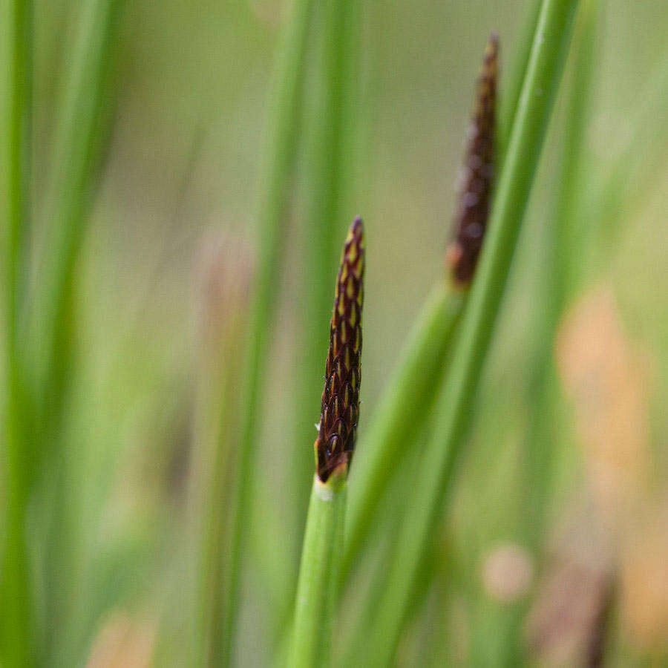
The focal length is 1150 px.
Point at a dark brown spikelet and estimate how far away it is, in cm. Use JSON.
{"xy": [344, 361], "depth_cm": 7.4}
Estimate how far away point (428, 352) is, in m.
0.093
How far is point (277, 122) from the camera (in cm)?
10.7
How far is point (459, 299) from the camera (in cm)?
9.2
